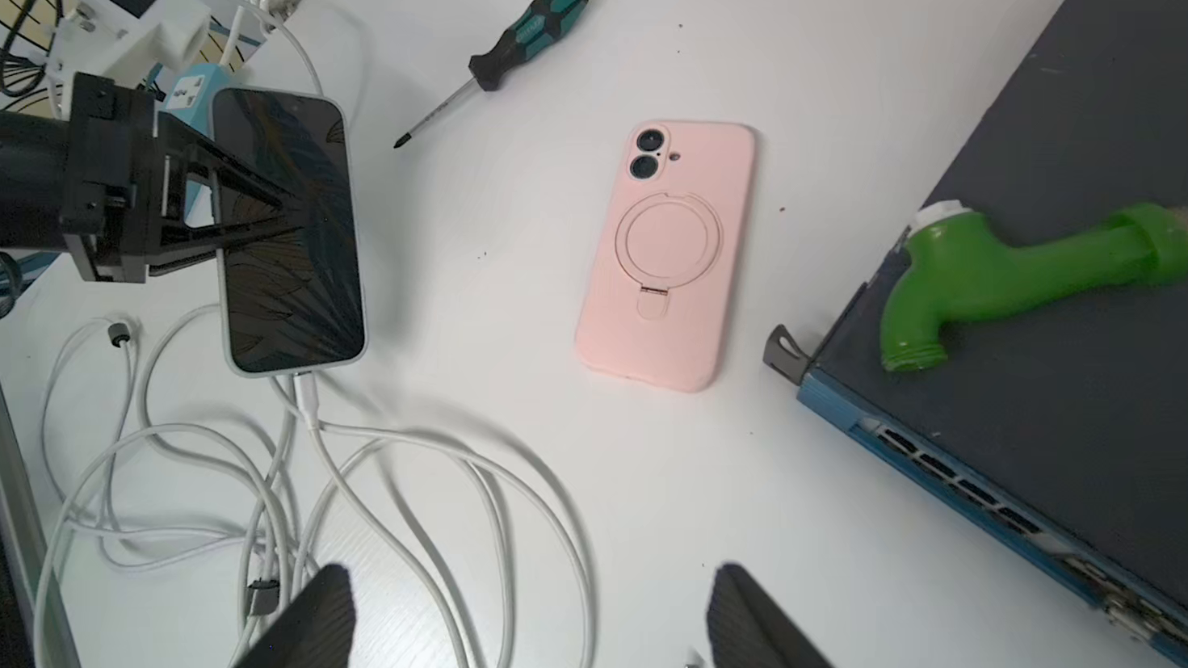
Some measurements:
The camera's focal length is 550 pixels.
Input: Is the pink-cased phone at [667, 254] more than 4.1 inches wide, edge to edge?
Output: no
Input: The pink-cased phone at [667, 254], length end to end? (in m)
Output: Roughly 0.152 meters.
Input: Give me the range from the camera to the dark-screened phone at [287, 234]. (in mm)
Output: About 314 millimeters from the camera.
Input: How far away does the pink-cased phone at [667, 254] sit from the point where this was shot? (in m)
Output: Maybe 0.305 meters.
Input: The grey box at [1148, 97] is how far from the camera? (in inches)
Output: 8.8 inches or so.
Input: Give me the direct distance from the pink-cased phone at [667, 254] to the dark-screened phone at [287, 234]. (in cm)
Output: It's about 21.7 centimeters.
